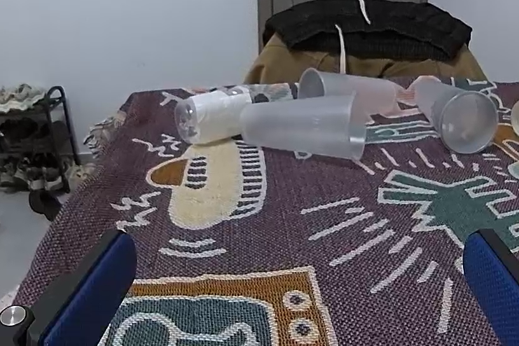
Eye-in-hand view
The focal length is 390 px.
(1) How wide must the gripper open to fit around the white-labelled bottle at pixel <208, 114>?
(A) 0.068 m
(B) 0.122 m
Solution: A
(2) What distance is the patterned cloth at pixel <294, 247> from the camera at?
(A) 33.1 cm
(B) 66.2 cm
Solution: A
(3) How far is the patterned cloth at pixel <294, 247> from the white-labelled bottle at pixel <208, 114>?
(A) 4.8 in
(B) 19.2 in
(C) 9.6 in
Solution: C
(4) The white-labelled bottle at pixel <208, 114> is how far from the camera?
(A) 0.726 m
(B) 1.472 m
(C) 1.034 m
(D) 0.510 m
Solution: D
